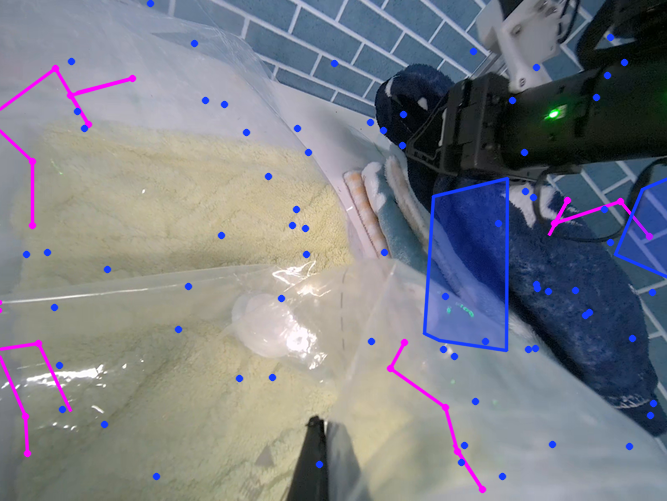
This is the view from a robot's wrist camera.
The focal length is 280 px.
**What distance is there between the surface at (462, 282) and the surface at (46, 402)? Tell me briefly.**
Around 12.5 inches, point to point.

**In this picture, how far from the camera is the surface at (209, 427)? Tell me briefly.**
I'd say 6.6 inches.

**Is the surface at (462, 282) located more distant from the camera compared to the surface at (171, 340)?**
yes

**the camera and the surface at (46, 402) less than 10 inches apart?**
yes

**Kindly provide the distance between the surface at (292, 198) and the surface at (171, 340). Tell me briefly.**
It comes to 6.8 inches.

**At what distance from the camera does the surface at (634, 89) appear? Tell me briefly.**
6.0 inches, roughly.

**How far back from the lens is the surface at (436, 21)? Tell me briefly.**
19.3 inches, roughly.

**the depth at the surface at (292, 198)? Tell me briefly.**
The depth is 11.8 inches.

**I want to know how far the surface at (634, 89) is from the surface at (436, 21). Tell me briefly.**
17.1 inches or so.

